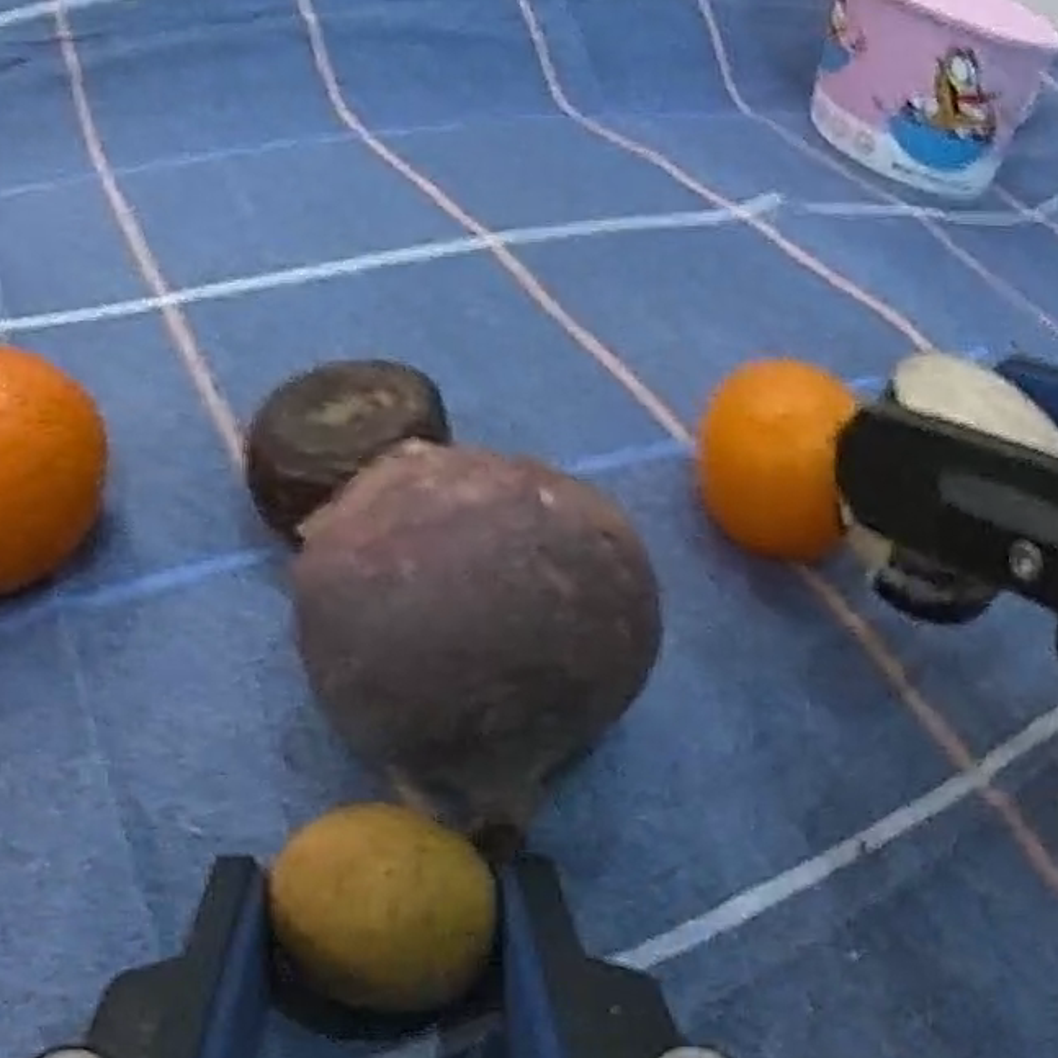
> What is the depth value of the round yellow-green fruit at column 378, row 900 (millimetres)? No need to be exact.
107mm
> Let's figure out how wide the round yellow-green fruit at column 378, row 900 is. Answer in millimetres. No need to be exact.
26mm
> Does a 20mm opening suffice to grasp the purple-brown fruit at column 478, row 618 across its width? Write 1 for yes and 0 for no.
0
